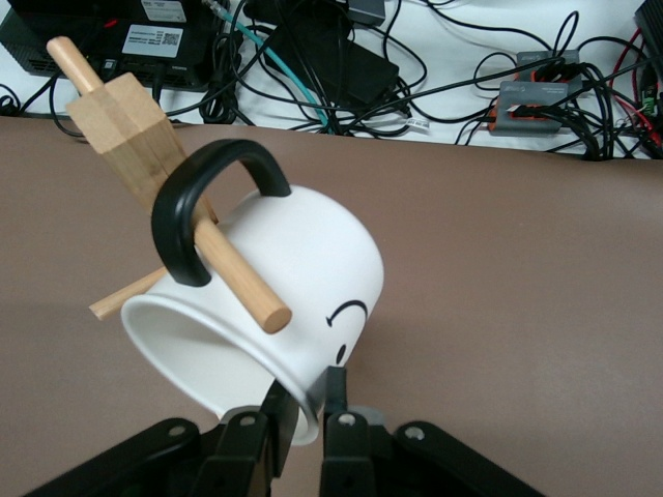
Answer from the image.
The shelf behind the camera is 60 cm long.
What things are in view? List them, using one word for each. mug, rack, gripper, table, cables, electronics
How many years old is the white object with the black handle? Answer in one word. Unknown
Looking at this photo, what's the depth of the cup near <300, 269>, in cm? 15.1
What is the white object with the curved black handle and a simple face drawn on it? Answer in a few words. a white mug
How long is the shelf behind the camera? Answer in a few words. 60 cm
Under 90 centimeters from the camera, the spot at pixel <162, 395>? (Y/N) Y
